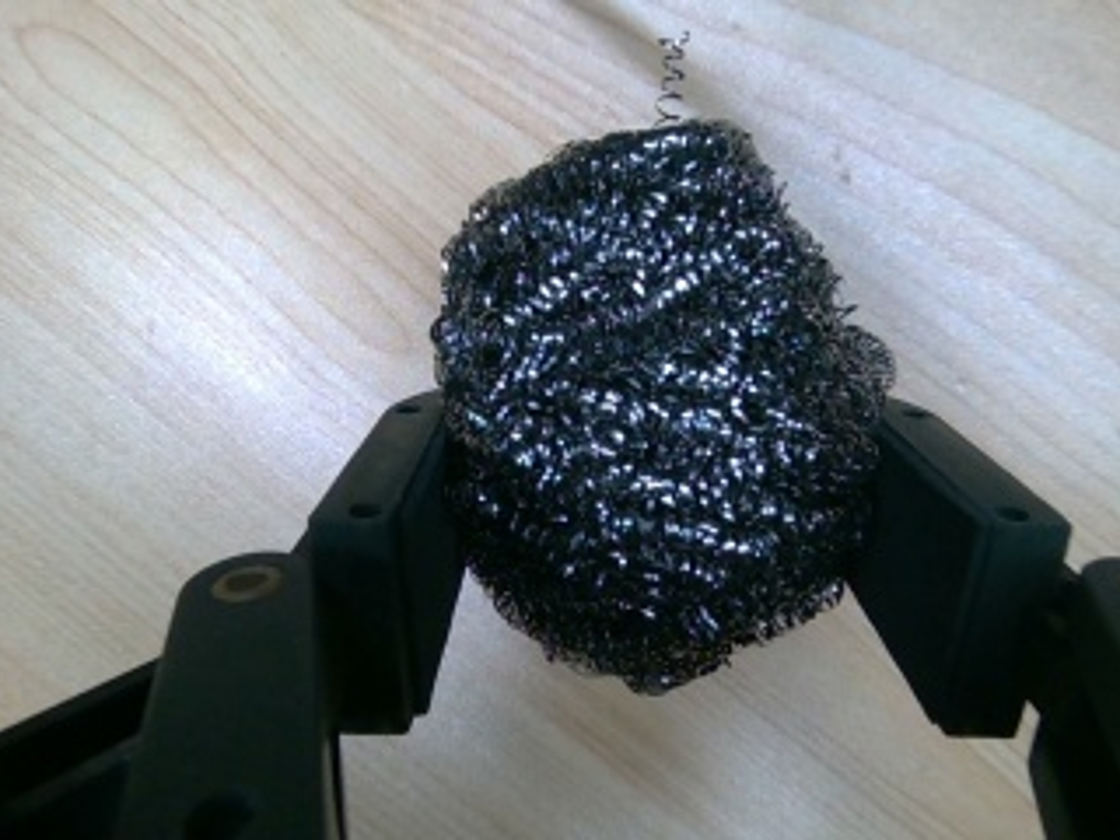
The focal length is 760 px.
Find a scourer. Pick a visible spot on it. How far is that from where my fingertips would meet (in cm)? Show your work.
Where the fingertips would meet: pixel (650, 463), depth: about 11.2 cm
Scourer: pixel (666, 383), depth: about 7.1 cm
Forward = object depth - fingertip depth = 7.1 - 11.2 = -4.1 cm
Right of the fingertips: about -0.2 cm
Down from the fingertips: about -1.0 cm
Total distance = sqrt(forward^2 + right^2 + down^2) = sqrt((-4.1)^2 + (-0.2)^2 + (-1.0)^2) = 4.2 cm
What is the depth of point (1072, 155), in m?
0.147
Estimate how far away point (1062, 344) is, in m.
0.149
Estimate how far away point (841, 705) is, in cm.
15.4
